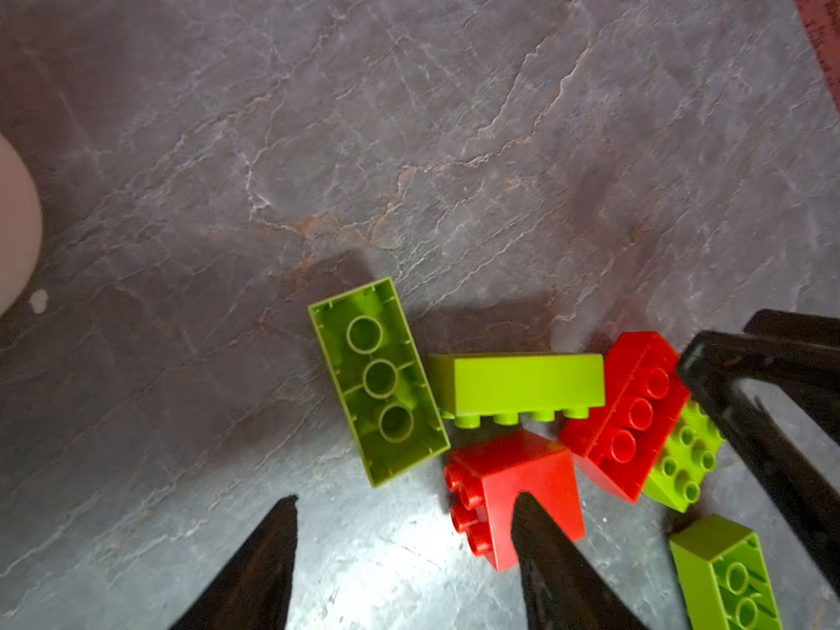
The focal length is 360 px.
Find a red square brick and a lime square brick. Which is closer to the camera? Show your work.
Red square brick: pixel (505, 469), depth ≈ 12.8 cm
Lime square brick: pixel (685, 458), depth ≈ 16.3 cm
Depths: 12.8 < 16.3
Answer: red square brick
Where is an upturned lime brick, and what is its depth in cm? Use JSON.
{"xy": [379, 382], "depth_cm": 13.1}
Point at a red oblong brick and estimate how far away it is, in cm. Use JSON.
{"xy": [625, 415], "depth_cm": 15.4}
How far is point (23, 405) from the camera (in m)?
0.118
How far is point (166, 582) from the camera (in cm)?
12.5
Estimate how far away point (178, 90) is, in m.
0.137
